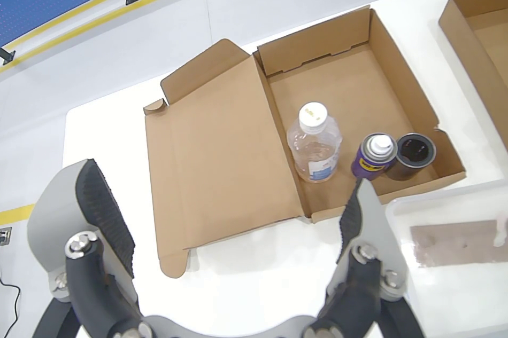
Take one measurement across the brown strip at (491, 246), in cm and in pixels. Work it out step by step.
Physical size ≈ 6.0 cm
Endpoints: (489, 220), (493, 263)
Size in the image = √((493 − 489)² + (263 − 220)²) = 43 px
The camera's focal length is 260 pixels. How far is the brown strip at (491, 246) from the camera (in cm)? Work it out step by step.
Depth = focal length × physical size ÷ size in the image = 260 × 6.0 ÷ 43 = 36.3 cm
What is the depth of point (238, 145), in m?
0.439
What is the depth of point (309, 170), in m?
0.372
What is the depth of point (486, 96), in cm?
38.1
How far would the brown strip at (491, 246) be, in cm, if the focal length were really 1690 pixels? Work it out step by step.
Depth = focal length × physical size ÷ size in the image = 1690 × 6.0 ÷ 43 = 235.8 cm
